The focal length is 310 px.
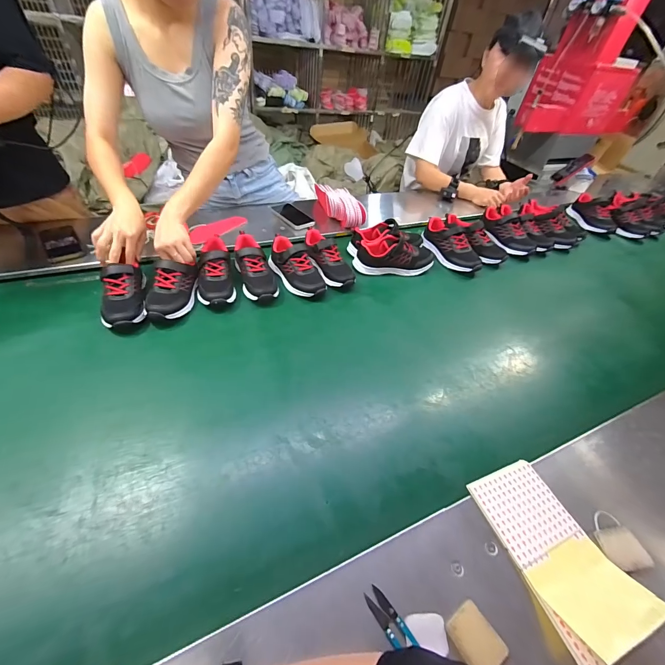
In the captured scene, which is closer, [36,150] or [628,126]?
[36,150]

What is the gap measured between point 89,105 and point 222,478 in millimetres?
888

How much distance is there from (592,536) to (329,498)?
375 millimetres

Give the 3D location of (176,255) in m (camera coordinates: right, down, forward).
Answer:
(-0.350, -0.172, 0.704)

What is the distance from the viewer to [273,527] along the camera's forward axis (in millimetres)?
437

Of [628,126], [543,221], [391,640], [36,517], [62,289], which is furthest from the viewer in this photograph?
[628,126]

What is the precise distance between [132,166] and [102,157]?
1.098 meters

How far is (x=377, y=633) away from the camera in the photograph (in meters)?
0.359

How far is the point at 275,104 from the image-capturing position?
2.262 metres

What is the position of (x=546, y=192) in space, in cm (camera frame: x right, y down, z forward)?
(99.9, -65.3, 146.6)

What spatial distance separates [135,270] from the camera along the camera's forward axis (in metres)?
0.689

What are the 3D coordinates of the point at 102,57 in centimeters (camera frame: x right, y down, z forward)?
(-51.6, -61.6, 70.4)

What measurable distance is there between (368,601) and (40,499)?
45.9cm

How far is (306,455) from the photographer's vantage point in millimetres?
514

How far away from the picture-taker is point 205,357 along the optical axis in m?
0.636

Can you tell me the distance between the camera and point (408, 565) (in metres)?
0.402

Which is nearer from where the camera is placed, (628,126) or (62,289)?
(62,289)

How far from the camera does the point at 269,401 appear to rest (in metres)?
0.590

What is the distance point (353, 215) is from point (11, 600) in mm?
991

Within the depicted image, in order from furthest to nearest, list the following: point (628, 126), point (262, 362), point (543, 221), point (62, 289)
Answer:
1. point (628, 126)
2. point (543, 221)
3. point (62, 289)
4. point (262, 362)

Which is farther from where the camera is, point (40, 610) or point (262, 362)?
point (262, 362)

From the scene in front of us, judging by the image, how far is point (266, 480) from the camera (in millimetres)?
483
